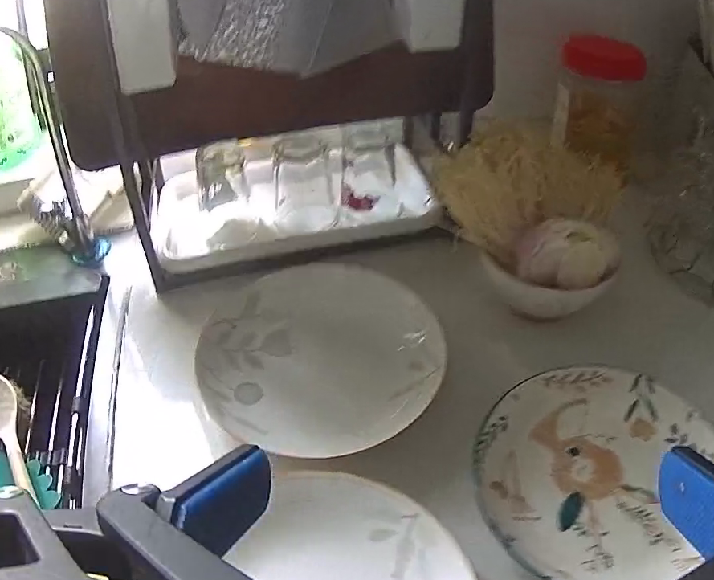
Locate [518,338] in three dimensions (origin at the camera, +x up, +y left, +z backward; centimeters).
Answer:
(-4.0, -13.2, -48.4)

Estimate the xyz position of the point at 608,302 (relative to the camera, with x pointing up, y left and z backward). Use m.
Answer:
(-0.010, -0.226, -0.512)

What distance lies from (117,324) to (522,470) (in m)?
0.358

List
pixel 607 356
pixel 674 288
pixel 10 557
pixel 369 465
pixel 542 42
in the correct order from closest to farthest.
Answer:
pixel 10 557 → pixel 369 465 → pixel 607 356 → pixel 674 288 → pixel 542 42

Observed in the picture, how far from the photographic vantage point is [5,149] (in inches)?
24.03

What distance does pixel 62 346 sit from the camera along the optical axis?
1.818ft

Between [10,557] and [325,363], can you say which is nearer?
[10,557]

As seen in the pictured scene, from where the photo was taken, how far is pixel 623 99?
0.570 metres

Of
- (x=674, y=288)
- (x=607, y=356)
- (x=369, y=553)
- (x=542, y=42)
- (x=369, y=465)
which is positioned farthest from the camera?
(x=542, y=42)

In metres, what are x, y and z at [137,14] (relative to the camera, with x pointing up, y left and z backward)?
(0.192, 0.162, -0.376)

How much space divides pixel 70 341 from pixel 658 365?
530 millimetres

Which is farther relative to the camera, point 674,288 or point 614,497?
point 674,288

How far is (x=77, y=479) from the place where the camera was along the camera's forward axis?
0.409 meters

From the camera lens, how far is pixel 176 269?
1.747 feet

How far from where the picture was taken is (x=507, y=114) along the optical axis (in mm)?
664

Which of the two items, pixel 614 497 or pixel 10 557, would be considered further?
pixel 614 497

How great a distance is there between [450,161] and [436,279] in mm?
110

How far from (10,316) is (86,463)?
22.2 centimetres

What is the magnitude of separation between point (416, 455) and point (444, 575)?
10.1 centimetres

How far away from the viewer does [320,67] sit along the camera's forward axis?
46.1cm

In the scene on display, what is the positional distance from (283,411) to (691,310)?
37.8 centimetres

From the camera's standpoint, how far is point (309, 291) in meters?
0.495

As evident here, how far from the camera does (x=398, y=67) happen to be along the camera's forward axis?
0.486 metres
